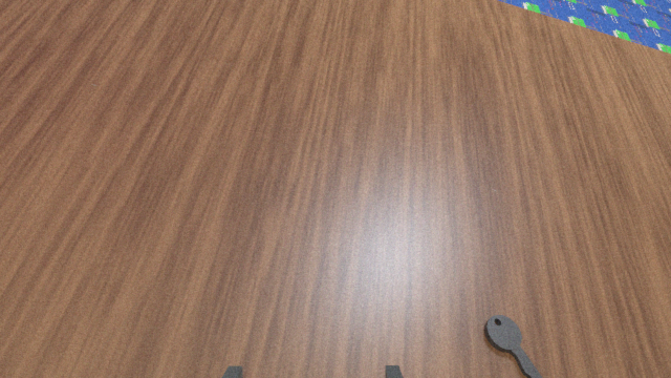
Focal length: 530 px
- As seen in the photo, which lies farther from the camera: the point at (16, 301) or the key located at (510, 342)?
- The key located at (510, 342).
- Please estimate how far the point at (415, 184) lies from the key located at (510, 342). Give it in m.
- 0.108 meters.
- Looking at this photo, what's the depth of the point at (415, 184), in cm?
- 32.9 centimeters.
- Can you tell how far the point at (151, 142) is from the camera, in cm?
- 29.7 centimeters.
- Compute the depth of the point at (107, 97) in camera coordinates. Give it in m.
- 0.311 meters.
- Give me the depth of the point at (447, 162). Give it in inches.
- 13.8 inches.
